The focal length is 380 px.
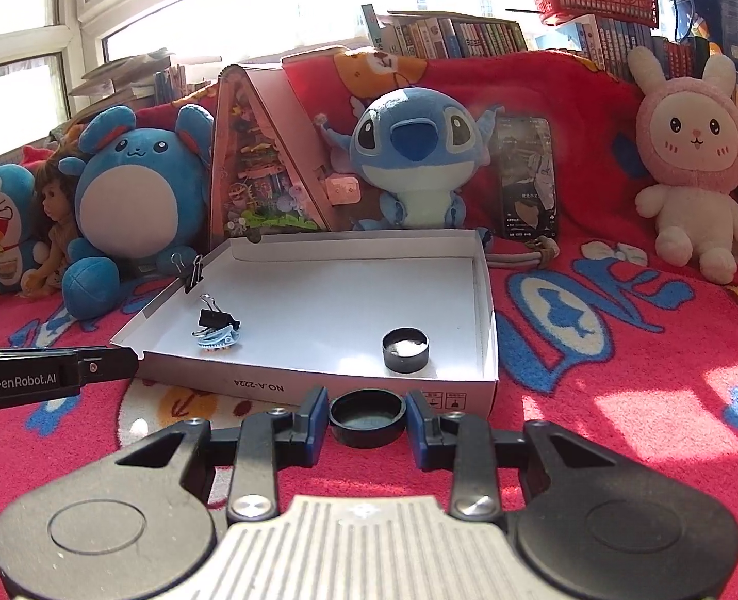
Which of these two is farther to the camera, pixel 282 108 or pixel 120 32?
pixel 120 32

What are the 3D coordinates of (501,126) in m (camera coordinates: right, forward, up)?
(0.166, 0.428, 0.218)

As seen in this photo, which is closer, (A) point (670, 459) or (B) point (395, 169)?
(A) point (670, 459)

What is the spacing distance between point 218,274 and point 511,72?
1.470 feet

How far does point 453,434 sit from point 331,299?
27.4 centimetres

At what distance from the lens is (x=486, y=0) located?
0.504 m

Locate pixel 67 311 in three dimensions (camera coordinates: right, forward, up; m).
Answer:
(-0.399, 0.395, -0.014)

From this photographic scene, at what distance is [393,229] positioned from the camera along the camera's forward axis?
41.2 cm

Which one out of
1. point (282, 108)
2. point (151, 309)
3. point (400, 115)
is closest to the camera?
point (151, 309)

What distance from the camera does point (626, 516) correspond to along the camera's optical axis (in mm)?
46

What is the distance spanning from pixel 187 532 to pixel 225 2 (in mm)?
892

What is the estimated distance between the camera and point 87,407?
0.830ft

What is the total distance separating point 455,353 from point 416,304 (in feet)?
0.242

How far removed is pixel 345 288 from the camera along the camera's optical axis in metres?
0.377

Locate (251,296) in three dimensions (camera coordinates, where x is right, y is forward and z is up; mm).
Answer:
(-120, 381, 4)

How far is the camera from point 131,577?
0.113 feet

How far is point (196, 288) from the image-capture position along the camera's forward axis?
1.274ft

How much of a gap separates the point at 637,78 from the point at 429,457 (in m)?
0.566

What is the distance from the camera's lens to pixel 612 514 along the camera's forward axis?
0.047 metres

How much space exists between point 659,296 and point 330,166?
413 millimetres

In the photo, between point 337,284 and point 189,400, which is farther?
point 337,284

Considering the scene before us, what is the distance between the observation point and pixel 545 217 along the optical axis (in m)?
0.439

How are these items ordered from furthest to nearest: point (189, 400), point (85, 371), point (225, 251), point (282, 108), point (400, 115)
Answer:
point (225, 251) > point (282, 108) > point (400, 115) > point (189, 400) > point (85, 371)
